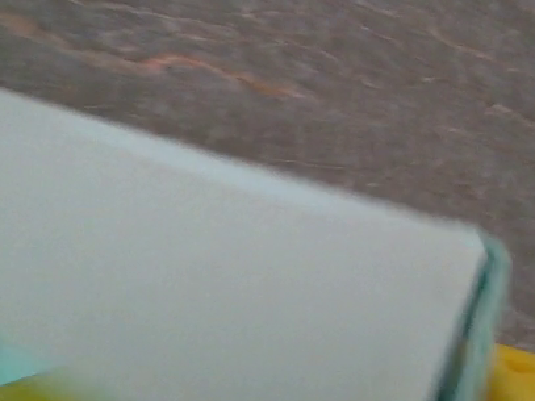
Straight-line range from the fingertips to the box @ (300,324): 47 mm.
